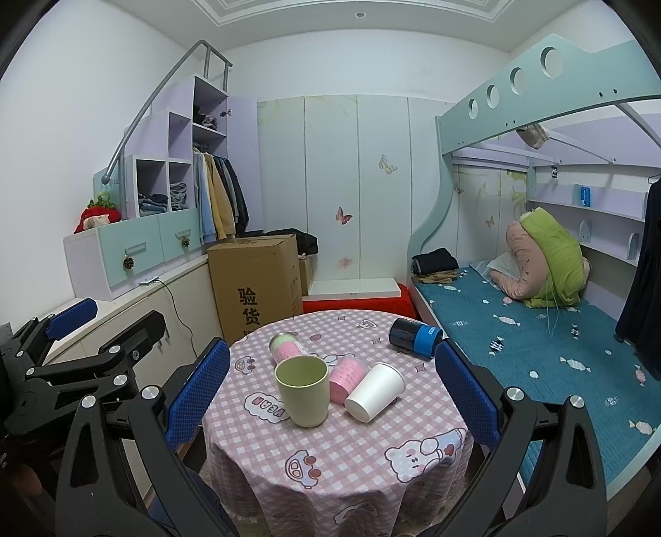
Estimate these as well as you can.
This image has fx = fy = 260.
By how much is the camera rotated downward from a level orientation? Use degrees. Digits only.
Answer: 17
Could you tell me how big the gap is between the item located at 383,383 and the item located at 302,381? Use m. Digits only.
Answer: 0.026
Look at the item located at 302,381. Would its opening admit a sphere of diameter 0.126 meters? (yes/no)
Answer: No
